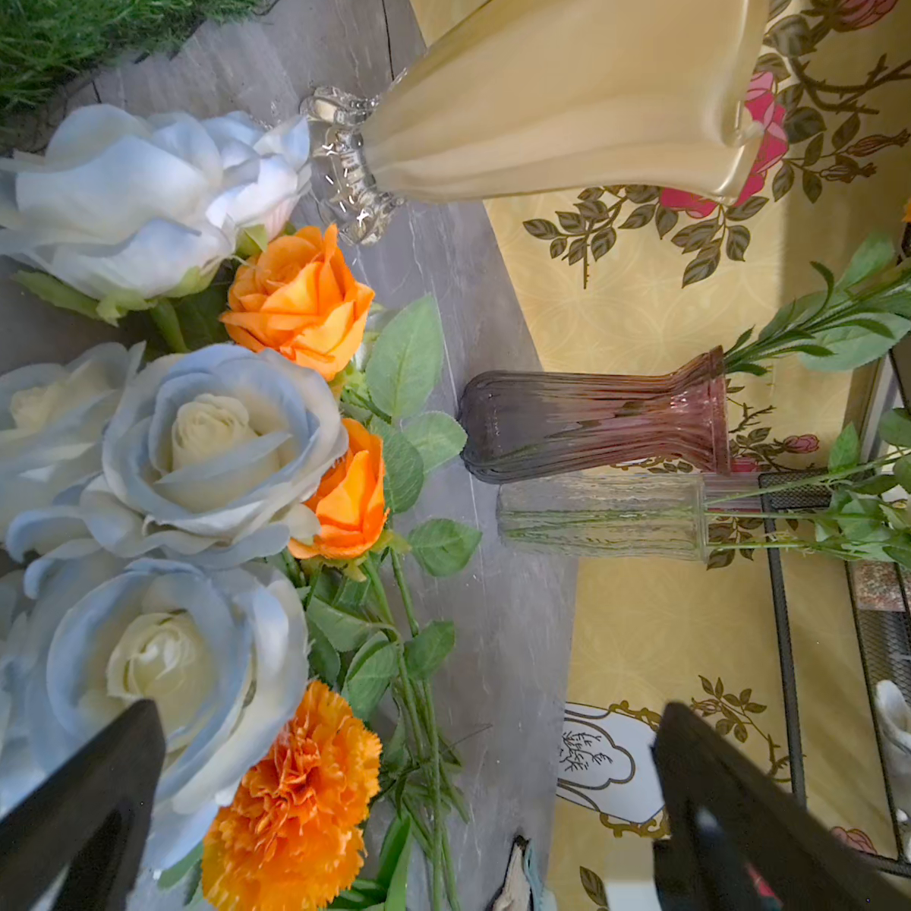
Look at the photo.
> Could you work out how far sideways the hand has to go to line up with the marigold located at x=284, y=843? Roughly is fine.
44 mm left
> What's the along-axis gap between the gripper tips and the marigold located at x=284, y=843? Roughly is fine.
Approx. 43 mm
